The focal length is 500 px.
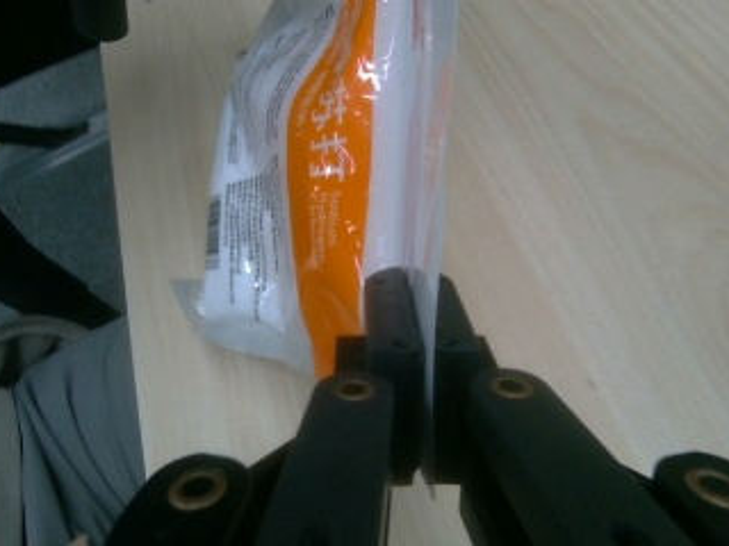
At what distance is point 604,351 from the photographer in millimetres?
187

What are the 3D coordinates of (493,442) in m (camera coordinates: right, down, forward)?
(0.017, 0.022, 0.066)

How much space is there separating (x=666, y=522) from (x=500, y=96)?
22.6 cm

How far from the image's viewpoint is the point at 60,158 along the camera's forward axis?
1225 millimetres

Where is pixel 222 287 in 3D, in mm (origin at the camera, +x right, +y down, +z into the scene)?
(-58, 6, 202)

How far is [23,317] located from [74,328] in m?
0.04

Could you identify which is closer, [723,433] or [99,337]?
[723,433]

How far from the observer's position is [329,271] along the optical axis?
0.15 m

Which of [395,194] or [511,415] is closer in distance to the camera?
[511,415]

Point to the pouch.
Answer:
(333, 171)

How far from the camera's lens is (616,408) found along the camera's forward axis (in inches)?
7.06

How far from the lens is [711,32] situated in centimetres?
22.5

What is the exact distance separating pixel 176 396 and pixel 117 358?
0.12 m

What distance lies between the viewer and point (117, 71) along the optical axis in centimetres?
32.6

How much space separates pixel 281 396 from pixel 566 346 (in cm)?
11.9

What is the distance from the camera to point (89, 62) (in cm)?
134.2

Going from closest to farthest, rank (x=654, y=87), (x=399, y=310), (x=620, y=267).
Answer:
(x=399, y=310), (x=620, y=267), (x=654, y=87)

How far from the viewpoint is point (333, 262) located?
0.15 metres
